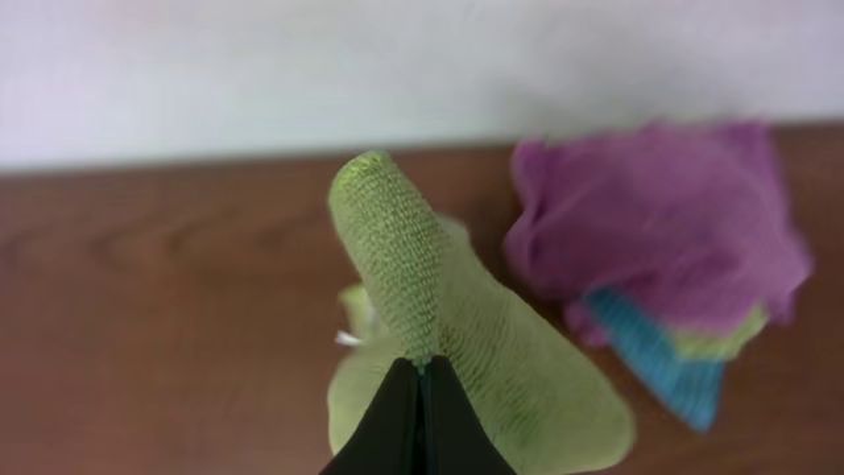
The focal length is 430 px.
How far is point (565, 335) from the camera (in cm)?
37.4
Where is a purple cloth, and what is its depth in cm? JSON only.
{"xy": [654, 222], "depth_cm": 31.3}
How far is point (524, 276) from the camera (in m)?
0.387
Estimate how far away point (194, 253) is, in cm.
45.3
